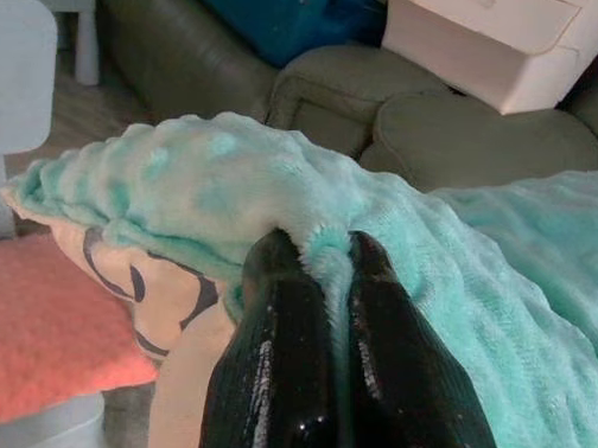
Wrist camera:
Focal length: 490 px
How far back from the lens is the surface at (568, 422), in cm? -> The depth is 10.8 centimetres.
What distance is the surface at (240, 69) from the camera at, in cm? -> The camera is 101.8 centimetres from the surface at (240, 69).
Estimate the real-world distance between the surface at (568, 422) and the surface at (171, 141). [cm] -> Around 12.3 centimetres.
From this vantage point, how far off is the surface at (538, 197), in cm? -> About 19.9 centimetres.
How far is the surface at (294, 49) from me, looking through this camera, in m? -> It's about 0.964 metres away.
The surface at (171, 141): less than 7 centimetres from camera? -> No.
